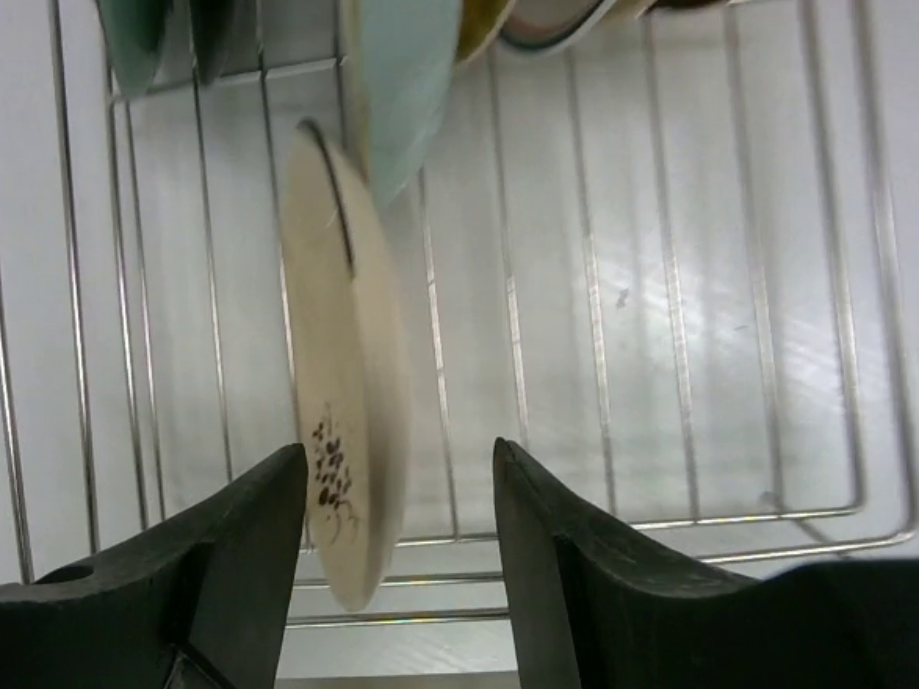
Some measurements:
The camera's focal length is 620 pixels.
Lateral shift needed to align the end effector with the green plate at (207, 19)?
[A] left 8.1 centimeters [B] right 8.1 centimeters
A
